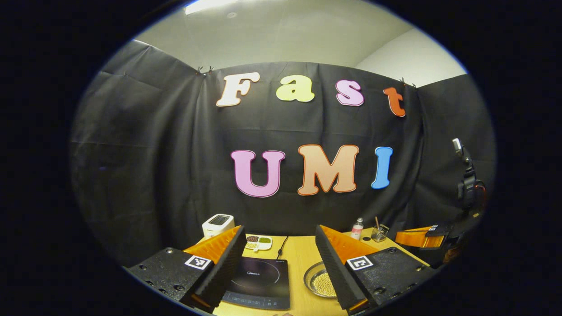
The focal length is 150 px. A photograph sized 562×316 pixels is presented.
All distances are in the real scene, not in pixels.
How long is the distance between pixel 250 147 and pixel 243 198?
0.34 m

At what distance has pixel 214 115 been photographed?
0.82 m

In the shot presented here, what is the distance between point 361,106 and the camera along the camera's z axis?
0.74m

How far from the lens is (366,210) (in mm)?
750

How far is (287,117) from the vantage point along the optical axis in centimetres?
78.1

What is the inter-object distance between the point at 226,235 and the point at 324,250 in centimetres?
9.4

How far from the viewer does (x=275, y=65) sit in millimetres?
818

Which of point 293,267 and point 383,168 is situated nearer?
point 293,267

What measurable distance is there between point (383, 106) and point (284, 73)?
711 millimetres

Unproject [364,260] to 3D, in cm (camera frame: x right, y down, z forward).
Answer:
(5.4, 7.3, 5.7)

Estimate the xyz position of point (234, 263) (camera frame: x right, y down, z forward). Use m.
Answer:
(-0.040, 0.102, 0.086)

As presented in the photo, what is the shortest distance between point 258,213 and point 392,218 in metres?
0.94

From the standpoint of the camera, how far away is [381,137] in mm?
732

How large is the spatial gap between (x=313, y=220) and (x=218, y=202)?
594 mm

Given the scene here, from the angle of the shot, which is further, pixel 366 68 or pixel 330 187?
pixel 366 68

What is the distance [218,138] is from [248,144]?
7.90 inches

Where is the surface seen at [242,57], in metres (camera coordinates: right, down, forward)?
(-0.398, -1.183, 1.100)

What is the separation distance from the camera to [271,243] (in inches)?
26.26

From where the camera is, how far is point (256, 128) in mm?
795

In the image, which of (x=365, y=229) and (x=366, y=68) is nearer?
(x=365, y=229)

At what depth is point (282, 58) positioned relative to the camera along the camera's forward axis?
42.72 inches

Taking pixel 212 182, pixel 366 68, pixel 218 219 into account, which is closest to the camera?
pixel 218 219

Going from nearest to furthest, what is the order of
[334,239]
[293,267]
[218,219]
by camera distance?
[334,239]
[293,267]
[218,219]
